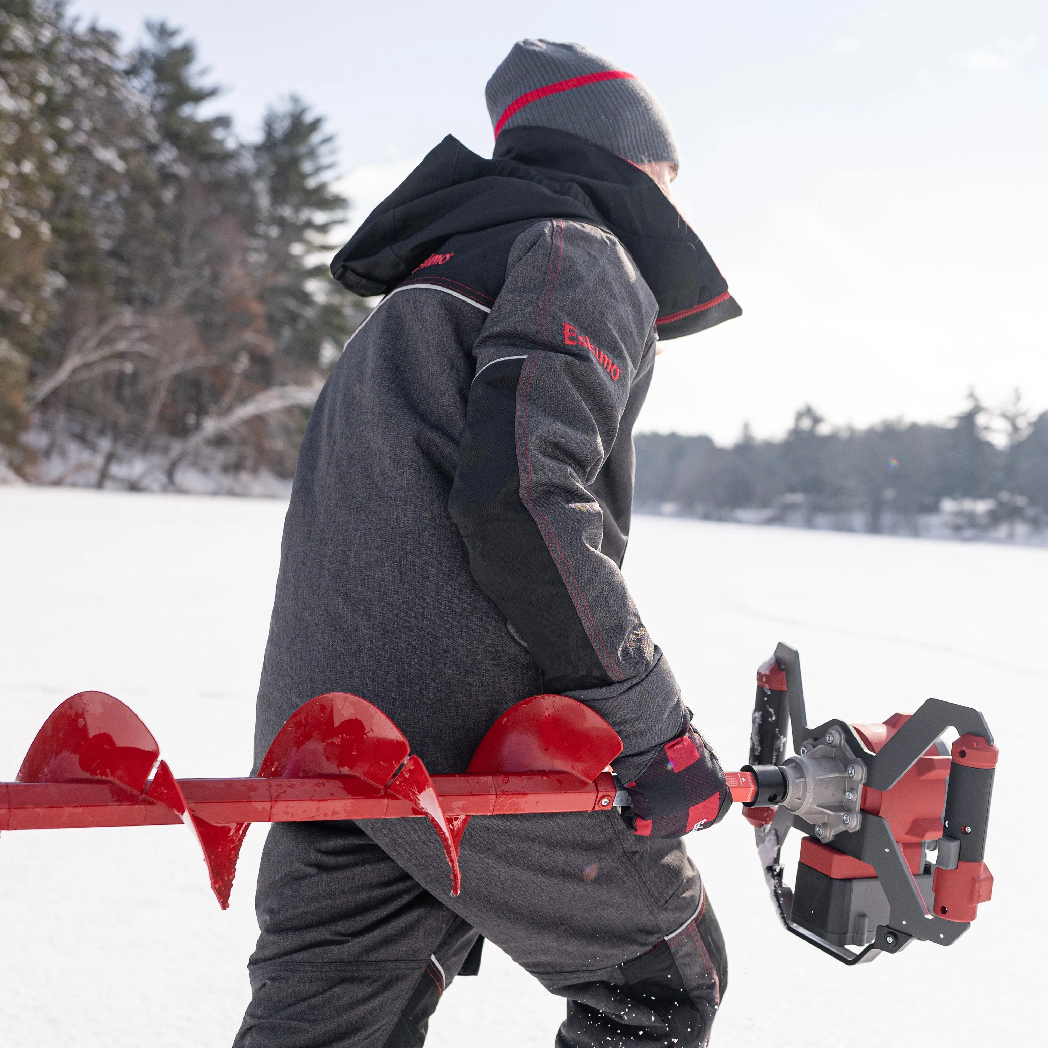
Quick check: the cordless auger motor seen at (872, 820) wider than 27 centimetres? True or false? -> true
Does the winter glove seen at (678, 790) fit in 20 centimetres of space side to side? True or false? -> true
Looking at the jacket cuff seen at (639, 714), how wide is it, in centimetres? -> For the jacket cuff seen at (639, 714), the width is 14 centimetres.
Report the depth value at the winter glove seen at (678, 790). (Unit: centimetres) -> The winter glove seen at (678, 790) is at a depth of 146 centimetres.
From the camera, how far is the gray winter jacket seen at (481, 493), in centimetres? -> From the viewpoint of this photo, the gray winter jacket seen at (481, 493) is 139 centimetres away.
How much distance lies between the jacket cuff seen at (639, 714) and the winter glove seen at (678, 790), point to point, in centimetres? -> Between the jacket cuff seen at (639, 714) and the winter glove seen at (678, 790), the distance is 9 centimetres.
